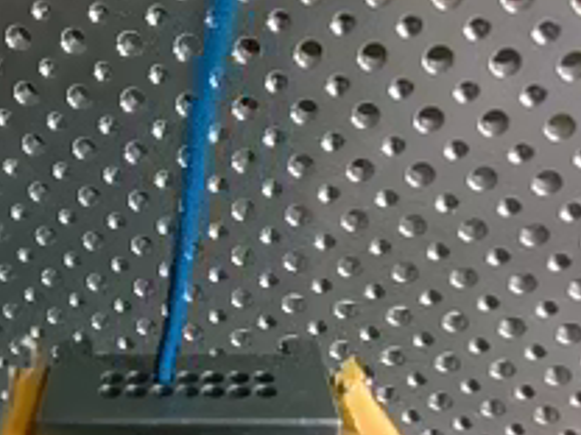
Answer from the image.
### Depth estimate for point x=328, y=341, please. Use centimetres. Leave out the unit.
33.9

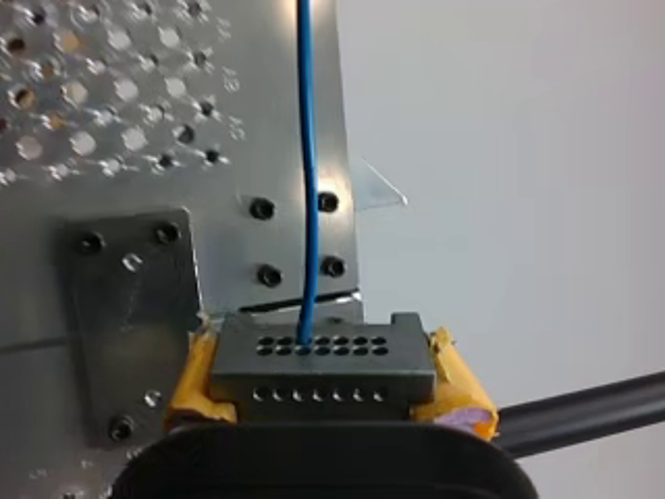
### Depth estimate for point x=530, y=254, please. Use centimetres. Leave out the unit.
36.4

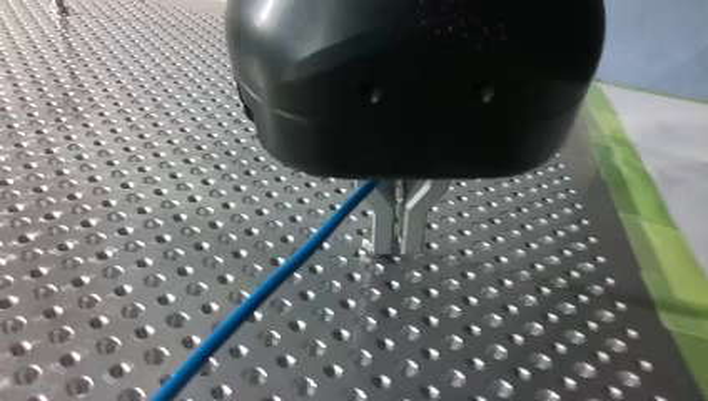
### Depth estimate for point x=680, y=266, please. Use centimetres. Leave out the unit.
30.9

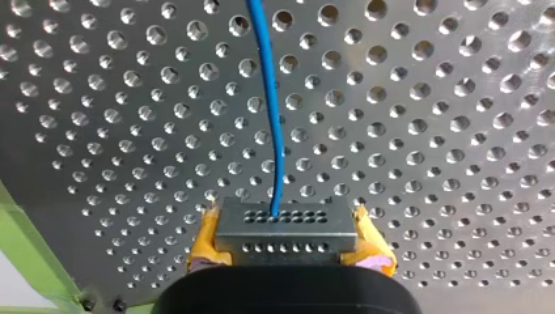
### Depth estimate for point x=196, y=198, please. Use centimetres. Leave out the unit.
24.8

